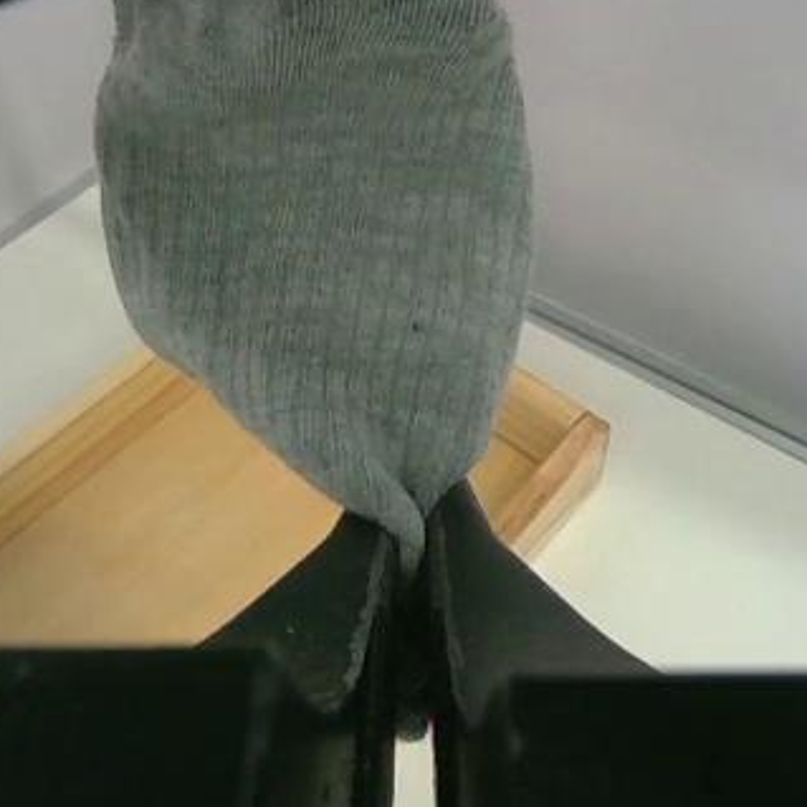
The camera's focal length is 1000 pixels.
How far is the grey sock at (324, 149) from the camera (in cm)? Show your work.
Physical span: about 5.2 cm
Edges: (99, 123), (529, 173)
Apparent span = sqrt((529 - 99)^2 + (173 - 123)^2) = 433 px
Distance = focal length * physical span / apparent span = 1000 * 5.2 / 433 = 12.0 cm
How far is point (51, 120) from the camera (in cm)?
71.6
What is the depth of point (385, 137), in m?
0.114
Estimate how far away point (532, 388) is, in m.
0.529
